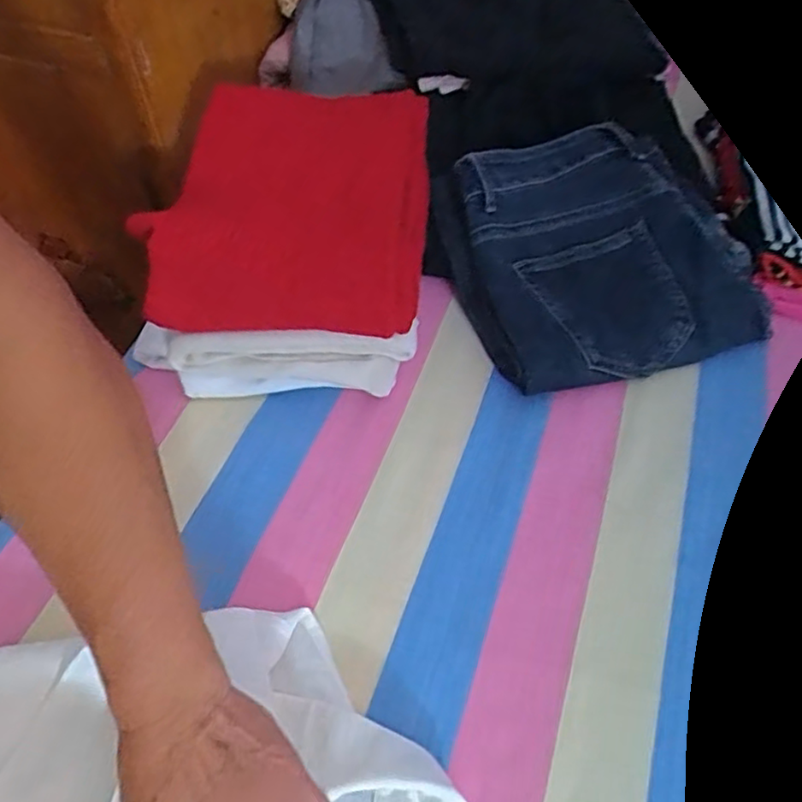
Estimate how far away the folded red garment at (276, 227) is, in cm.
52.0
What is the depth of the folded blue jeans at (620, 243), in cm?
58.1
